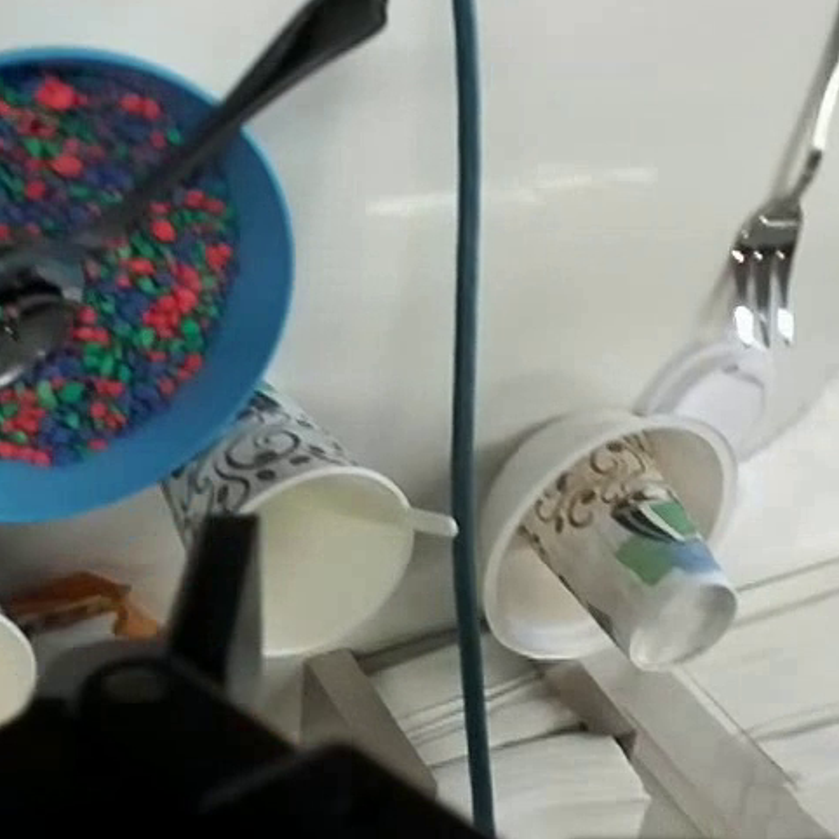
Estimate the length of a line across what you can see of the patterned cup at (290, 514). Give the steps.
Physical span ≈ 9.3 cm
Opposite edges: (219, 440), (379, 607)
Span in the image = sqrt((379 - 219)^2 + (607 - 440)^2) = 231 px
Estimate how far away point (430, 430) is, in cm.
63.5
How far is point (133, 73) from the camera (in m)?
0.41
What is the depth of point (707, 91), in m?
0.60
